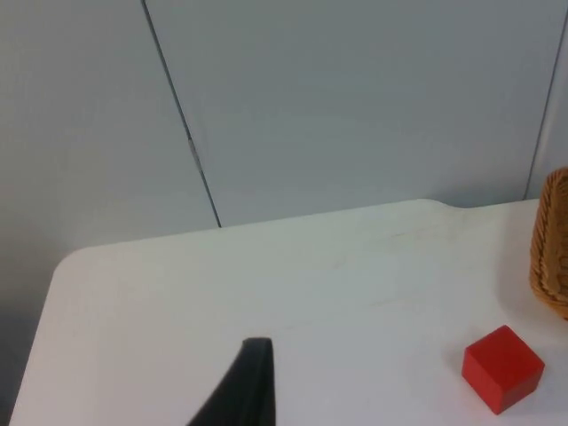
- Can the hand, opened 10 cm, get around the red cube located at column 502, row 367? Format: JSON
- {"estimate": true}
